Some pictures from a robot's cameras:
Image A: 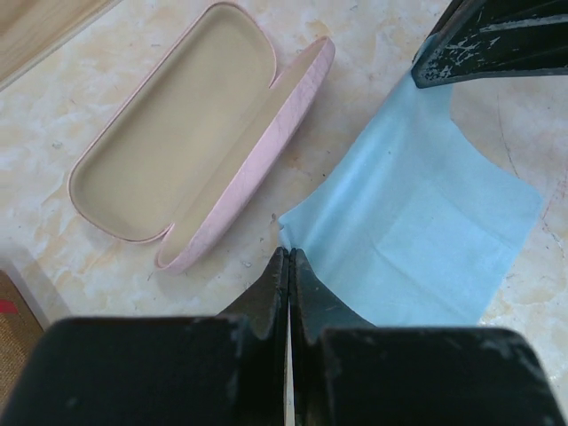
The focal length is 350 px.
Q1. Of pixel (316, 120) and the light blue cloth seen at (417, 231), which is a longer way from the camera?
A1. My answer is pixel (316, 120).

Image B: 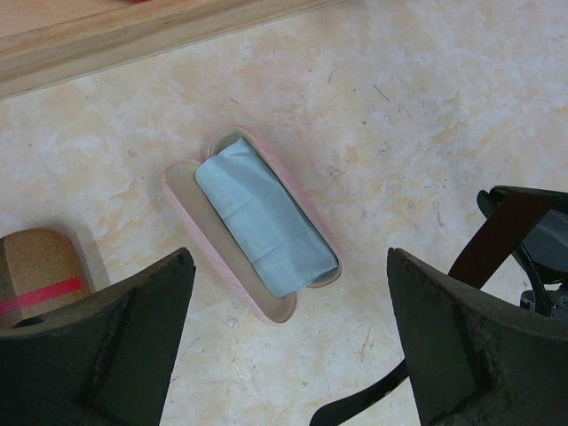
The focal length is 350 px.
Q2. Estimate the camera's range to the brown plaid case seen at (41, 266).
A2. Roughly 10.1in.

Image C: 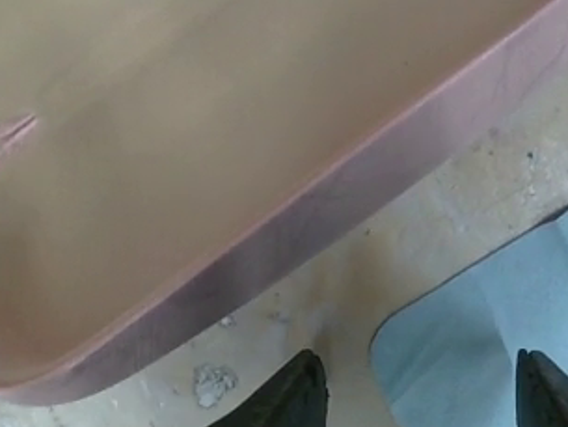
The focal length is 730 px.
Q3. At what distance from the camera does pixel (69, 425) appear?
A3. I'd say 6.1in.

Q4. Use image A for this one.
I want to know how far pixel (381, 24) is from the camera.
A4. Depth: 10.1in.

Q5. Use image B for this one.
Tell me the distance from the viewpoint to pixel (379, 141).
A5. Roughly 14.0in from the viewpoint.

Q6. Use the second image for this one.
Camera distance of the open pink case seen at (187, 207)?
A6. The camera is 10.7in from the open pink case seen at (187, 207).

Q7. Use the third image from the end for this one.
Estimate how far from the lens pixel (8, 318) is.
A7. Maybe 6.9in.

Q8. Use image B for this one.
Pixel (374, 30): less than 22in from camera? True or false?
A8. True

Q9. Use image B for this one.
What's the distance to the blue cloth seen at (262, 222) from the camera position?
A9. Close to 12.3in.

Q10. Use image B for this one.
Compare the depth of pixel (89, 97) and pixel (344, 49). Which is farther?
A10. That would be pixel (344, 49).

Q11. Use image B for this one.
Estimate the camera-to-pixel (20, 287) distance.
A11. Maybe 9.9in.

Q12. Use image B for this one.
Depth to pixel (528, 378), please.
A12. It's roughly 2.4in from the lens.

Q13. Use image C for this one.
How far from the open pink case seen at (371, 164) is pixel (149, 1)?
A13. The distance is about 2.6in.

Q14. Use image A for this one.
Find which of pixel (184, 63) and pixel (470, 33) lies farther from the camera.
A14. Pixel (184, 63), it's more distant.

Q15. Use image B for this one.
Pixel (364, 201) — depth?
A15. About 13.7in.

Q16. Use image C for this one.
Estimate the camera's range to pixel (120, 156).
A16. About 5.6in from the camera.

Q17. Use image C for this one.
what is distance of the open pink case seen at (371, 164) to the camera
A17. Around 3.8in.

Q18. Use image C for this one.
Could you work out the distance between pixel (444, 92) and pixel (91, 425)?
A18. They're about 4.1in apart.

